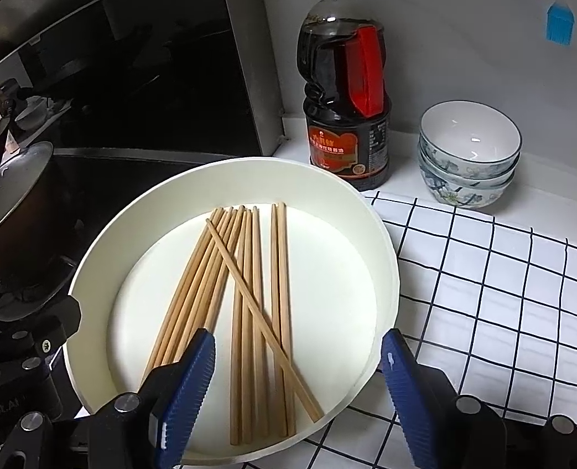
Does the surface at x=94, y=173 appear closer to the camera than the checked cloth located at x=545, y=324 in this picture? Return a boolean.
false

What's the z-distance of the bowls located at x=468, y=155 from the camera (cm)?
30.0 centimetres

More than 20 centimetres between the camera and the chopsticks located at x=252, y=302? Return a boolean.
true

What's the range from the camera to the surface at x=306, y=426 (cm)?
22.3 centimetres

